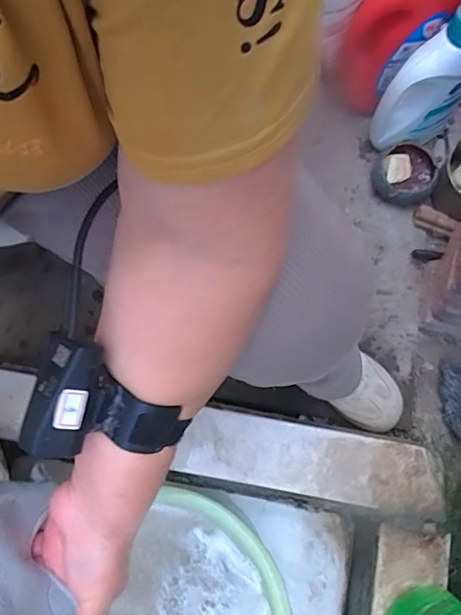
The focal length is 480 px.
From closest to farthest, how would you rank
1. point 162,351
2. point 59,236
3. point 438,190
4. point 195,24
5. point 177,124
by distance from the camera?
1. point 195,24
2. point 177,124
3. point 162,351
4. point 59,236
5. point 438,190

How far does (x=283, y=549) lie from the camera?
71.6cm

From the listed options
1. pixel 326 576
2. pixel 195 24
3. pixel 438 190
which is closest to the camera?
pixel 195 24

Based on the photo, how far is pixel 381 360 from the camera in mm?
766

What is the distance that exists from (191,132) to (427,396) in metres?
0.685

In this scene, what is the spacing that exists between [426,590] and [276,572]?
0.190 meters

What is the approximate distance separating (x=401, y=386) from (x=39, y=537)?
1.898 ft

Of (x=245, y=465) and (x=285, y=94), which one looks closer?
(x=285, y=94)

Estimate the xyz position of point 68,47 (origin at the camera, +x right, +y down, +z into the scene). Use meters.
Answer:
(-0.064, -0.101, 0.198)

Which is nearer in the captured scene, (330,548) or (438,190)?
(330,548)

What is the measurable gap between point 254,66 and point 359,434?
1.791 feet

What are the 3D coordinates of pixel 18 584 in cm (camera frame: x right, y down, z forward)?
(-14.8, 19.3, 31.3)

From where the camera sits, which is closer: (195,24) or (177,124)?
(195,24)

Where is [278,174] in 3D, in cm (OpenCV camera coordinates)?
(2.4, -6.6, 24.9)

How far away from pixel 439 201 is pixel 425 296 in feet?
0.510

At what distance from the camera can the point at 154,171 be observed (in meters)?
0.240

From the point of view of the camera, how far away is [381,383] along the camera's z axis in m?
0.718

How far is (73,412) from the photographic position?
26.8cm

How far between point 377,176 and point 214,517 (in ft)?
1.960

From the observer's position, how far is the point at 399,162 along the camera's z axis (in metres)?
0.844

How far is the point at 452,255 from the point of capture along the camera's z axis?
2.289 ft

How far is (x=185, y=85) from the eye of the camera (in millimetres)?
194

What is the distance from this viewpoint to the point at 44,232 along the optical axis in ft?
1.319
